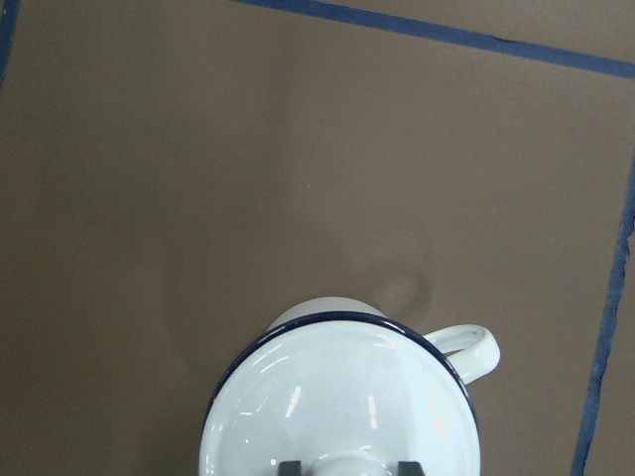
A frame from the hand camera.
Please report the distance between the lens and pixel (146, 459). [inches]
11.2
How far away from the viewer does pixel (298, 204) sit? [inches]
11.4
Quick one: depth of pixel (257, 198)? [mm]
288
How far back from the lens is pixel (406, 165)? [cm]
29.2
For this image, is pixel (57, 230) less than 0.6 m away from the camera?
yep
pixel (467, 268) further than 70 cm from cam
nope
